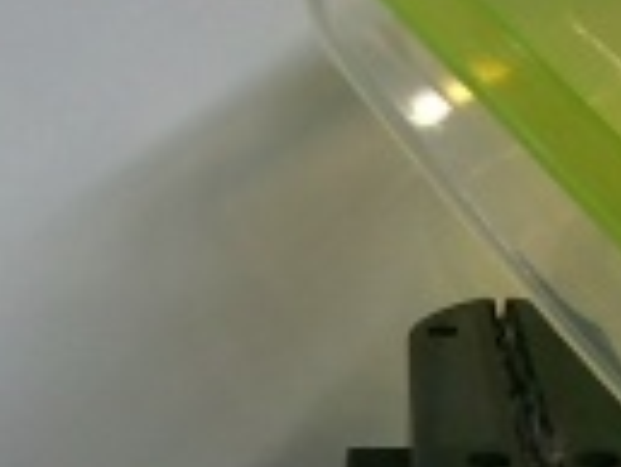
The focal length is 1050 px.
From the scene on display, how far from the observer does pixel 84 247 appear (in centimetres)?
13.6

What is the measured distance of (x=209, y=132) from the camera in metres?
0.146

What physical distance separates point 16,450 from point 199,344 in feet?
0.080

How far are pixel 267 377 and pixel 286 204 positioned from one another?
0.99 inches

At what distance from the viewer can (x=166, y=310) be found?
13.1cm

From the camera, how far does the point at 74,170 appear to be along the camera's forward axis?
0.142 meters

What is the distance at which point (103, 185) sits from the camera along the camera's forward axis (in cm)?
14.1

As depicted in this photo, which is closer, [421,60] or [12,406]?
[12,406]

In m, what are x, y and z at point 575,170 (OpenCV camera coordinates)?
(0.032, -0.007, 0.124)

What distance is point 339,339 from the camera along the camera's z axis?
129 millimetres

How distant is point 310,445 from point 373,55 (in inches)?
2.25

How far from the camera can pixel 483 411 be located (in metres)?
0.082

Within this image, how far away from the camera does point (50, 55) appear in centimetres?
15.3

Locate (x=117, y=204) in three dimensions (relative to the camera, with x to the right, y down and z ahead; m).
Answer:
(-0.025, -0.003, 0.139)

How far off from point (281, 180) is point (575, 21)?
0.054 m

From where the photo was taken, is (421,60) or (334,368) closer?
(334,368)

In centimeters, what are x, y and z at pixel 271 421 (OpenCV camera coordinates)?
(-0.4, 2.2, 12.3)

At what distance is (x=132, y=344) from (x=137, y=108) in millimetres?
36

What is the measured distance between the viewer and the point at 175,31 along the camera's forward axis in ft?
0.511

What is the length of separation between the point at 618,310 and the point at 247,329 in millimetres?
45
